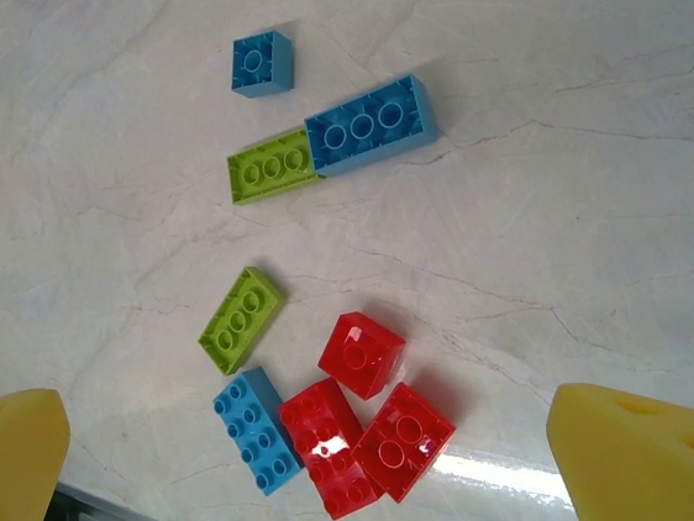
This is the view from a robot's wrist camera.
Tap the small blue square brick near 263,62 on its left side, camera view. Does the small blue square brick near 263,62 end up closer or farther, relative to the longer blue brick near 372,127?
Closer.
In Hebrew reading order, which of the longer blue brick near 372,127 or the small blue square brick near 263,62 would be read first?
The longer blue brick.
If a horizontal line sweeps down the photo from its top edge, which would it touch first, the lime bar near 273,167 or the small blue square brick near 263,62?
The small blue square brick.
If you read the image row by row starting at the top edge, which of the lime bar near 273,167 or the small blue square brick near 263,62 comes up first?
The small blue square brick.
